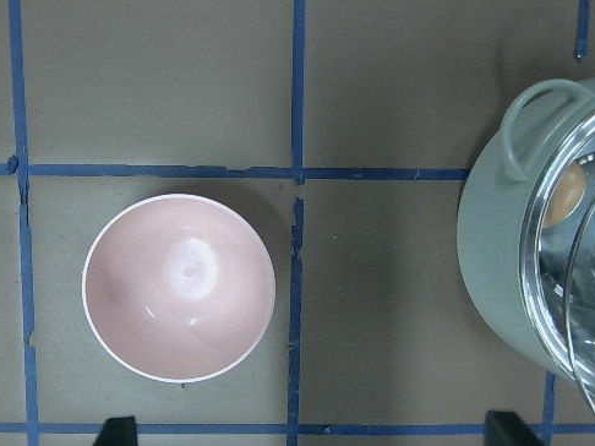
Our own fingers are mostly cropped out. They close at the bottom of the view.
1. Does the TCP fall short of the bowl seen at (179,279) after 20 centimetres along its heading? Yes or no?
Yes
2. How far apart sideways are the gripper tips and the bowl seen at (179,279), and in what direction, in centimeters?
9 left
